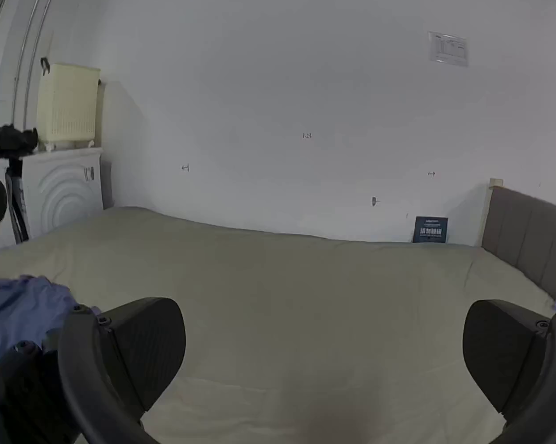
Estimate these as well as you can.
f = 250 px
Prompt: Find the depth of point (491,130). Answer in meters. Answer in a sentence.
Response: Seen from the camera, point (491,130) lies at a depth of 0.873 meters.

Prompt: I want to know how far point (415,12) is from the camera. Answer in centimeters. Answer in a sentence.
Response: The range from the camera to point (415,12) is 78.0 centimeters.

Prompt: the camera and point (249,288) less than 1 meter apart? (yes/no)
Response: Yes

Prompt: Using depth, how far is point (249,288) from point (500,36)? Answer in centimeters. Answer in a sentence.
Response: A string stretched from point (249,288) to point (500,36) would measure 167.1 centimeters.

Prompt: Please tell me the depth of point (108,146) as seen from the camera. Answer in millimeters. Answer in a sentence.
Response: From where the picture was taken, point (108,146) is about 1382 millimeters away.

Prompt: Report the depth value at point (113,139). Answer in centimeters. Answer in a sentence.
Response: Along the camera's viewing axis, point (113,139) is 135.9 centimeters out.

